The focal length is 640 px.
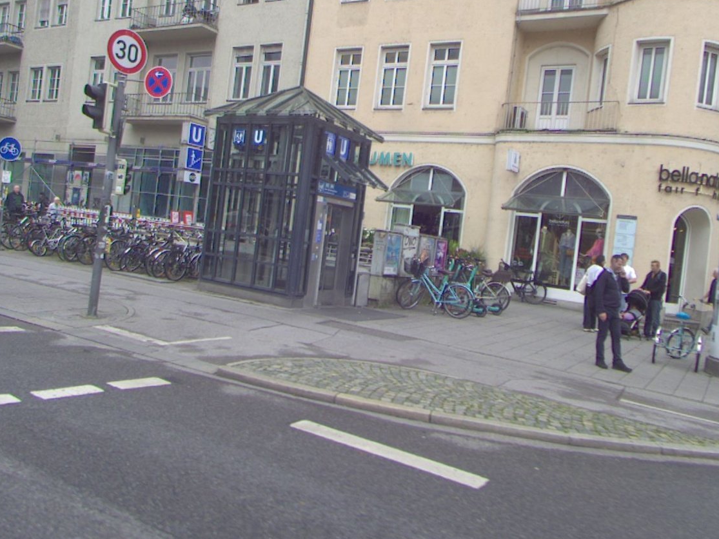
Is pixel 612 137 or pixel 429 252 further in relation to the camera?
pixel 612 137

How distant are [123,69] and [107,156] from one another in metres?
23.8

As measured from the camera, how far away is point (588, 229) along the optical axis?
74.6 feet

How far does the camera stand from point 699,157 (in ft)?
57.5

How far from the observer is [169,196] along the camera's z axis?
27.9 meters

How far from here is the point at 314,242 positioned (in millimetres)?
12075

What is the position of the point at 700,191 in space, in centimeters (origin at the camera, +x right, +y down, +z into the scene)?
(945, -208, 1758)

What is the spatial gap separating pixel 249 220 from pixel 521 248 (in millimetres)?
11518

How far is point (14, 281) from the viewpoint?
11223 mm

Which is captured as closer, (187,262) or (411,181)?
(187,262)

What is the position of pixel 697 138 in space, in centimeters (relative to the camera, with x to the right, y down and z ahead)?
(931, -346, 1742)

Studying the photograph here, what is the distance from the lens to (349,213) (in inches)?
523

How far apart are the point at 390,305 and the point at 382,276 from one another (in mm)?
674

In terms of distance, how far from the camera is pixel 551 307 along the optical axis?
18.4 metres

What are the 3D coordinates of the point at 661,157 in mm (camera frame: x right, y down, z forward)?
(8374, -2999, 17566)

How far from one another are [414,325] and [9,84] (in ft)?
113

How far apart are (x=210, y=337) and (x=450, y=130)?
15.1 meters

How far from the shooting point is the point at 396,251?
46.3ft

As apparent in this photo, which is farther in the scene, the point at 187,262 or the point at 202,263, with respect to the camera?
the point at 187,262

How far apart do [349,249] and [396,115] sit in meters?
10.6

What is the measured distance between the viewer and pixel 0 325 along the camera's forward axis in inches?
302

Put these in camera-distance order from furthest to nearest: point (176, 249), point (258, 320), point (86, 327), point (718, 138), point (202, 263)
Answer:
point (718, 138), point (176, 249), point (202, 263), point (258, 320), point (86, 327)

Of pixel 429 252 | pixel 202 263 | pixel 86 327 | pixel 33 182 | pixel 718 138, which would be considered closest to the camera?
pixel 86 327
